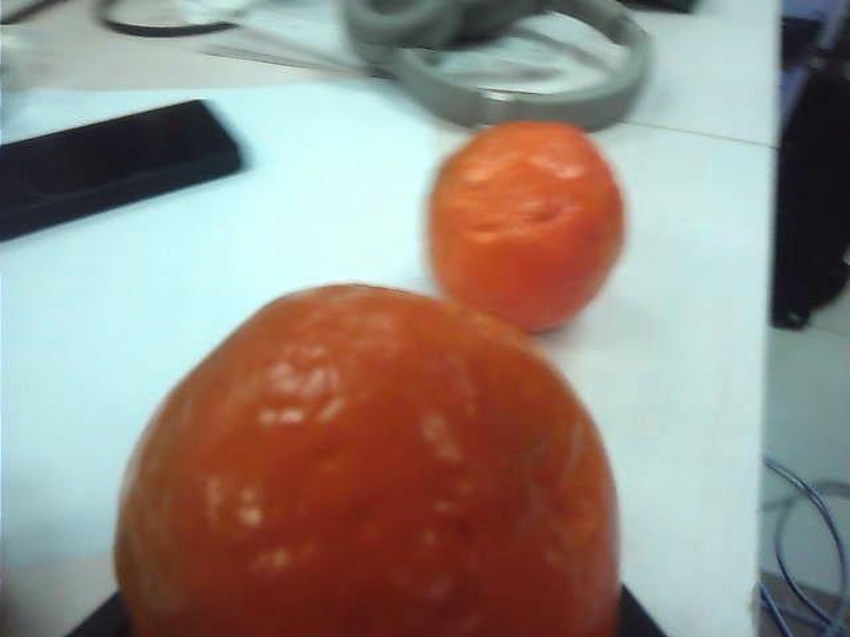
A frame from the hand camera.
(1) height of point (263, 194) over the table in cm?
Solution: 0.0 centimetres
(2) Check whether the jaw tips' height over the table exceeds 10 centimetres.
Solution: nope
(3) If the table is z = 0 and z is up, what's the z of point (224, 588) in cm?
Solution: 10.9 centimetres
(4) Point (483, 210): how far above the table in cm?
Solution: 6.0 centimetres
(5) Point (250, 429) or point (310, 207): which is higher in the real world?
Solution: point (250, 429)
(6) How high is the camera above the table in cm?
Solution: 16.9 centimetres
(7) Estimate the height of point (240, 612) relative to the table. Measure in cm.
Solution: 10.8 centimetres
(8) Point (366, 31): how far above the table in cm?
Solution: 3.4 centimetres
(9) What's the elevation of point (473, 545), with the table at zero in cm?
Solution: 10.7 centimetres
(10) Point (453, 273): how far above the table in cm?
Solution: 3.7 centimetres
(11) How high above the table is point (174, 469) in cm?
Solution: 10.9 centimetres
